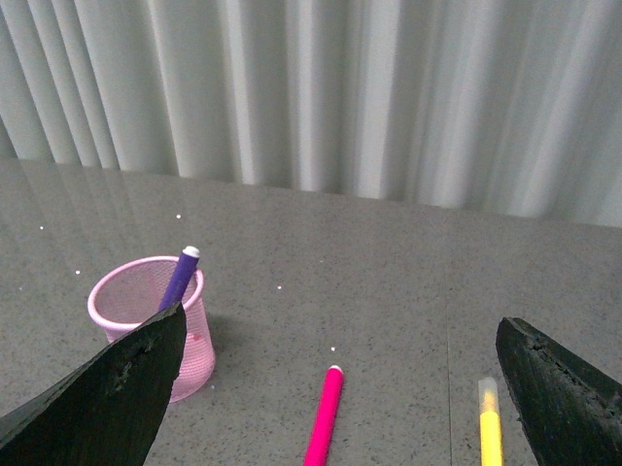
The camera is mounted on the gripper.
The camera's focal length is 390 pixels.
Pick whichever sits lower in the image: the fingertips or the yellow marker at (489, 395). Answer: the yellow marker at (489, 395)
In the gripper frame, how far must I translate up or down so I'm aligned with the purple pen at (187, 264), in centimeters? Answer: 10.1 cm down
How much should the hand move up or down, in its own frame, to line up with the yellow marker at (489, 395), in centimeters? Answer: 20.9 cm down
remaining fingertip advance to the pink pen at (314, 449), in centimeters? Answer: about 9.2 cm
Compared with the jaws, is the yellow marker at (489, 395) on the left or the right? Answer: right
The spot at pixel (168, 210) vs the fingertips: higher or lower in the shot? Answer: higher
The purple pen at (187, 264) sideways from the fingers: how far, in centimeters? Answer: 10.6 cm left
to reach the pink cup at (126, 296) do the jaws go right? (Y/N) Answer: N
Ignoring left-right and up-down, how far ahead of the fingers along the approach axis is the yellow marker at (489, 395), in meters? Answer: about 0.139 m
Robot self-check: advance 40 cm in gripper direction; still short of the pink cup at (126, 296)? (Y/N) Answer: N
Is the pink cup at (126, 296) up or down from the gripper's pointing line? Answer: down
